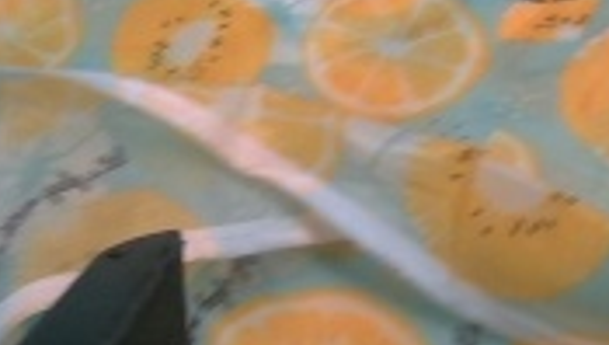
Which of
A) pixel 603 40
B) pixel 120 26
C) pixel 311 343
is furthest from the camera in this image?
pixel 120 26

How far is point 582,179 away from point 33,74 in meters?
0.151

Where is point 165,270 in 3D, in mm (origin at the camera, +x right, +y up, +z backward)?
(-16, -12, -91)

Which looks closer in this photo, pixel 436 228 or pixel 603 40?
pixel 436 228

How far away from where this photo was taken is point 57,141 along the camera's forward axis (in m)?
0.208

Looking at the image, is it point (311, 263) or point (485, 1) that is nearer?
point (311, 263)

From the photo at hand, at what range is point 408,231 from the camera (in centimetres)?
17.7

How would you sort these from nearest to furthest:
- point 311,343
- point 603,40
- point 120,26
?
point 311,343, point 603,40, point 120,26

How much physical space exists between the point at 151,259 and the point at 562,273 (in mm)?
107

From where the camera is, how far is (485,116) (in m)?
0.191

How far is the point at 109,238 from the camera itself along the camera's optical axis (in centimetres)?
18.9

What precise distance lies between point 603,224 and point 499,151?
0.101 ft

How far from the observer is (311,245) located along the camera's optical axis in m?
0.180

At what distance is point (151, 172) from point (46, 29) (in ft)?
0.208

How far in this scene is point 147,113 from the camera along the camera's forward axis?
207 mm

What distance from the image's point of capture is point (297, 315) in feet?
0.560

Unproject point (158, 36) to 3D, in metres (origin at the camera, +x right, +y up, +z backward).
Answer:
(-0.041, 0.038, -0.221)

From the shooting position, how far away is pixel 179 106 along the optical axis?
20.3cm

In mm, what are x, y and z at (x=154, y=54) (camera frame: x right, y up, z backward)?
(-41, 33, -218)

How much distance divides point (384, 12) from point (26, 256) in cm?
11.5

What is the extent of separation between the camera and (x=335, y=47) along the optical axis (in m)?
0.210

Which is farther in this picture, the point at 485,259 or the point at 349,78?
the point at 349,78
